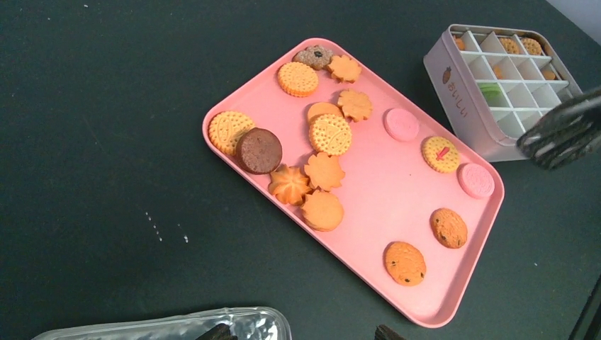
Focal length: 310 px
[request] Distance of the surface at (45,156) relative to the surface at (374,203)? (Unit: centimetres)
[reply] about 30.7 centimeters
[request] Seen from the camera, which is farther off, the surface at (490,155) or the surface at (45,156)?
[reply] the surface at (490,155)
[request] I need to know if the surface at (176,90) is closer than 20 centimeters to the camera. (yes/no)
[reply] no
[request] Tell me how far into the scene the surface at (328,201) sits, measured from the camera. (Unit: centimetres)
[reply] about 29.4 centimeters
[request] depth from camera for the surface at (428,164)
(Unit: centimetres)
[reply] about 36.2 centimeters
[request] does the surface at (278,328) sit further than 40 centimeters away from the lens
(yes/no)
[reply] no
